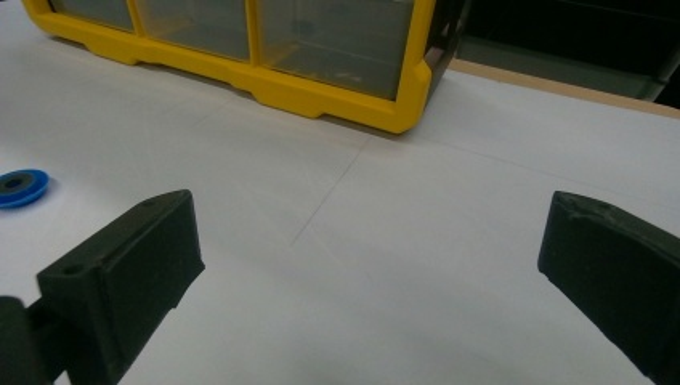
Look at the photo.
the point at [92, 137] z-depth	23.3 centimeters.
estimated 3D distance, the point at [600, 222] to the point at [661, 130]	31.4 centimeters.
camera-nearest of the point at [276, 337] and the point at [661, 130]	The point at [276, 337].
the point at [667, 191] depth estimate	22.9 centimeters.
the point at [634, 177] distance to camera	23.9 centimeters.
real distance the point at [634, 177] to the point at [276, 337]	26.0 centimeters.
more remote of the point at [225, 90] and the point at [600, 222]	The point at [225, 90].
